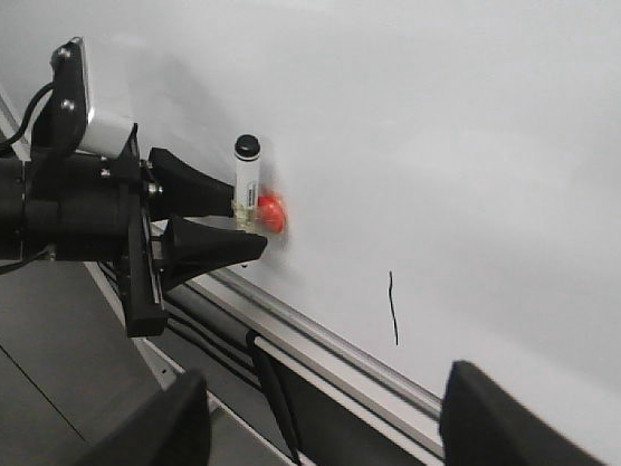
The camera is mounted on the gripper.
Needed: the hand-frame displacement taking the fingertips to the whiteboard seen at (479, 151). [cm] Use signs: + is right and down and forward.
[+6.4, -3.1, +13.2]

Relative to my fingertips, how far to the side is the white marker pen seen at (247, 144) (cm)? Positive means right.
-4.5

Along the direction of approach, how far does the white marker pen seen at (247, 144) lie ahead of the tips (cm)?
21.8

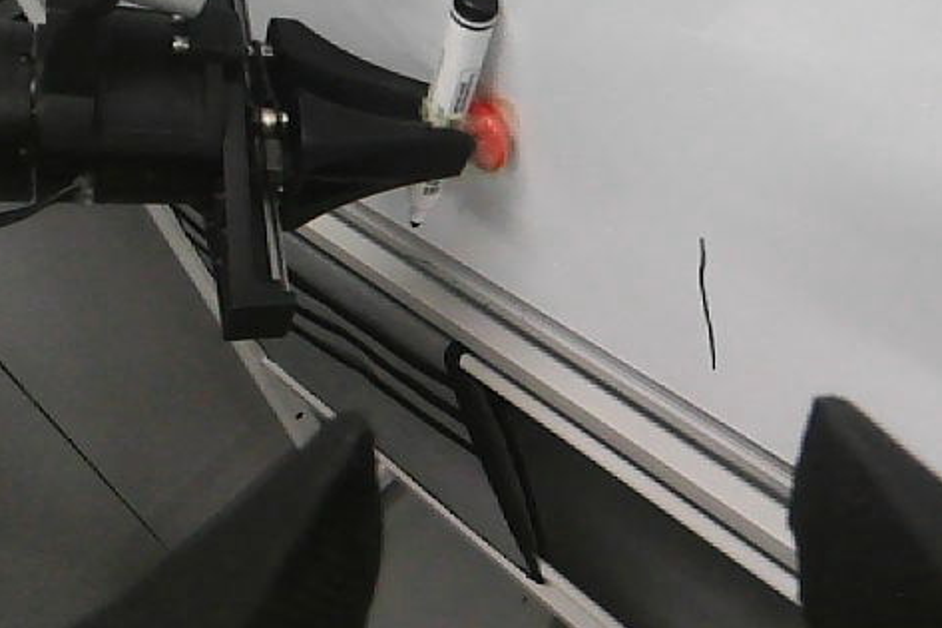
Needed: the hand-frame displacement taking the fingertips to the marker seen at (472, 16). [cm] Positive means right and down and forward.
[-3.7, -1.7, +22.7]

Relative to my fingertips, how far to the side is the whiteboard seen at (861, 20) (cm)? Positive means right.
+6.4

Along the direction of approach, how far does the whiteboard seen at (861, 20) lie ahead of the tips (cm)?
13.1

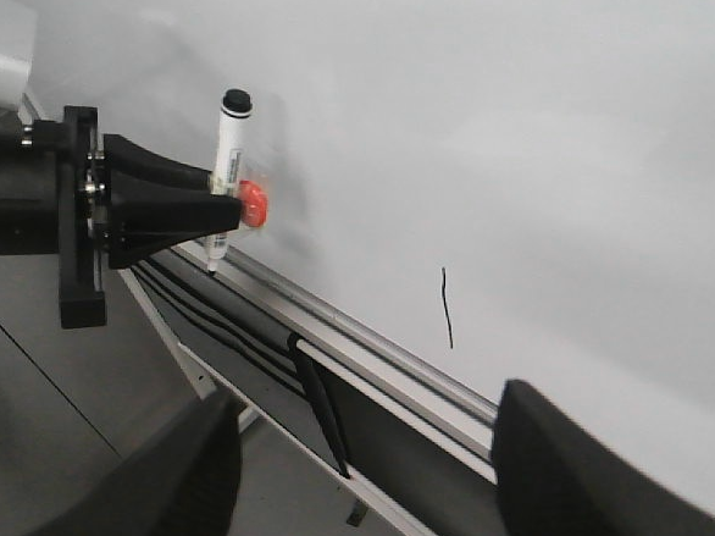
Needed: the hand-frame displacement taking the fingertips to the whiteboard seen at (543, 143). [cm] Positive means right and down and forward.
[+6.7, -3.4, +13.1]

Relative to my fingertips, how far to the side is the white marker pen seen at (237, 104) (cm)? Positive means right.
-6.4

Along the direction of approach, how far does the white marker pen seen at (237, 104) lie ahead of the tips (cm)?
21.0

